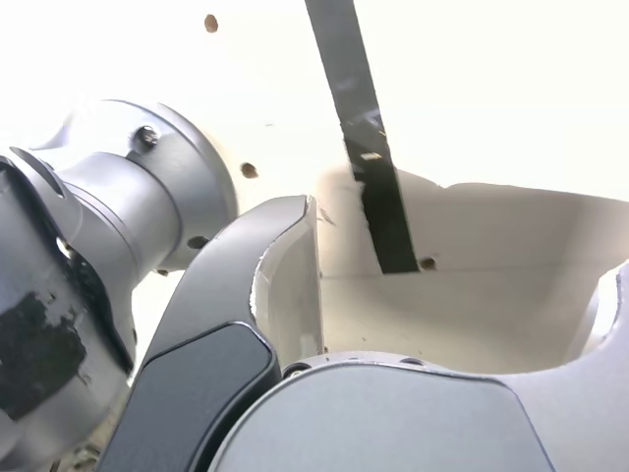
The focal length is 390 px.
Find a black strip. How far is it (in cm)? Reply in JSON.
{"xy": [332, 17], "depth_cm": 14.7}
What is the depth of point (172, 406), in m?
0.062
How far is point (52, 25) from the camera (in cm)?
18.1
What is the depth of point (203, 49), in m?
0.168
